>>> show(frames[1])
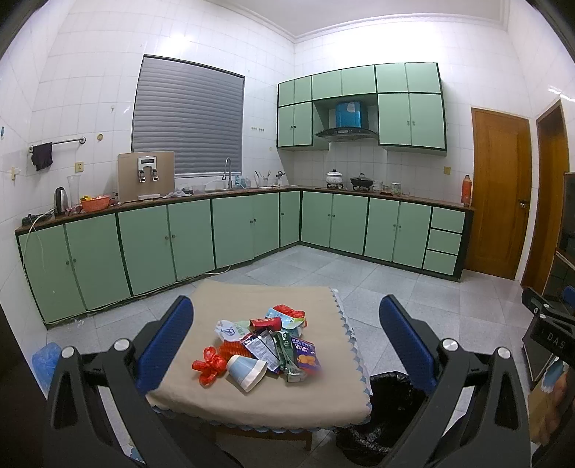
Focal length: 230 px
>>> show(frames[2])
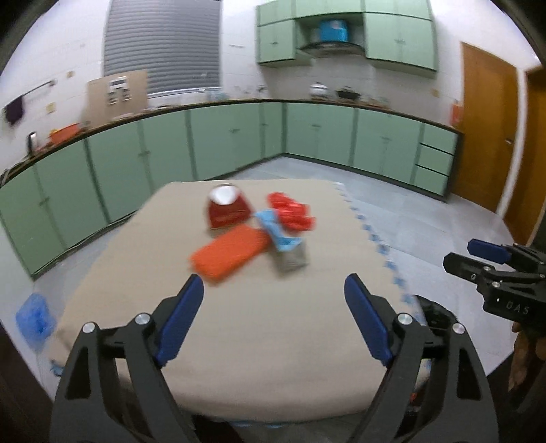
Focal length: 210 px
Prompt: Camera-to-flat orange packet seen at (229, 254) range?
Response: Roughly 0.32 metres

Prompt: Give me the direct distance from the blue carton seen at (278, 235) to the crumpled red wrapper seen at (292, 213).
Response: Roughly 0.10 metres

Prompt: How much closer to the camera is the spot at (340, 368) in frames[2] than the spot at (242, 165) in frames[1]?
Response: 2.64 metres

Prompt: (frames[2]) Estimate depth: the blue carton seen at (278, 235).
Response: Roughly 0.31 metres

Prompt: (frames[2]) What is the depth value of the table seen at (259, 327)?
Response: Roughly 0.23 metres

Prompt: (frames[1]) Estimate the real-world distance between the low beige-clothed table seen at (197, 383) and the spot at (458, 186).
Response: Roughly 3.01 metres

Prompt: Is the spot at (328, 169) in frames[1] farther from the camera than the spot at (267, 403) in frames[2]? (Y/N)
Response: Y

